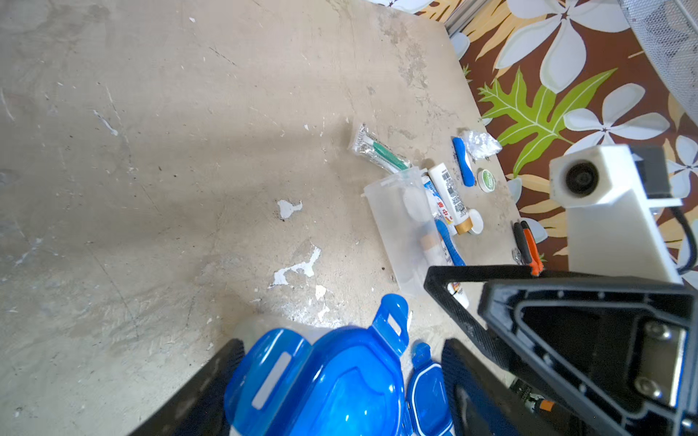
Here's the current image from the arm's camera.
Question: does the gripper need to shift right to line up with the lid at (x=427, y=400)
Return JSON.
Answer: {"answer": true}

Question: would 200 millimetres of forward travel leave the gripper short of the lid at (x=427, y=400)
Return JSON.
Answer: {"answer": false}

